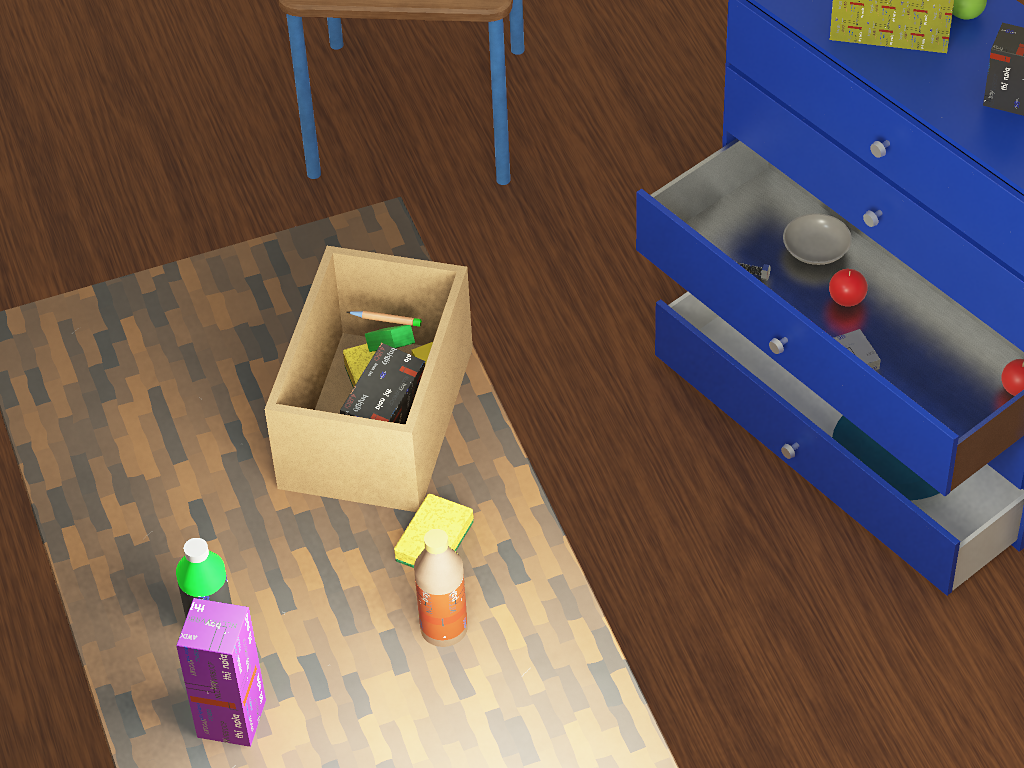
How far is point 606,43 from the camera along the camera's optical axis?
5.429 meters

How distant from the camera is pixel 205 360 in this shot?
369.8 cm

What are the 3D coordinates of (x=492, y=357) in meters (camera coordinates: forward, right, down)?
(4.880, -0.037, -0.050)

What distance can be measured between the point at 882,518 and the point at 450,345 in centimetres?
124.9

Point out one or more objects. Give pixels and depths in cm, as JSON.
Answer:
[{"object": "bottle", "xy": [440, 591], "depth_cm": 327.4}, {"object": "box", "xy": [221, 671], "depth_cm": 315.6}]

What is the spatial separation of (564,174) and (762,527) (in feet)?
3.118

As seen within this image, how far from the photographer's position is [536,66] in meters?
5.391

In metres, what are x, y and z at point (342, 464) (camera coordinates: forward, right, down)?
(3.468, -0.226, 0.107)

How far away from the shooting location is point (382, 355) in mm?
3513

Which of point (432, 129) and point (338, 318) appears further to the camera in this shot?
point (432, 129)

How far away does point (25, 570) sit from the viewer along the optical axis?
459.4 centimetres

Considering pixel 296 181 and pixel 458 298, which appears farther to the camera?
pixel 296 181

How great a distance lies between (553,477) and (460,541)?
48.40 inches

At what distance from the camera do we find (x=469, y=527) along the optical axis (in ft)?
11.438

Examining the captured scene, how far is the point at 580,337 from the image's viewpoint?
16.092 feet

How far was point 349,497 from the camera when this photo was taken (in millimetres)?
3521

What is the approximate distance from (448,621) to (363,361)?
1.548ft

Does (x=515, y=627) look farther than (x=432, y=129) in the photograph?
No
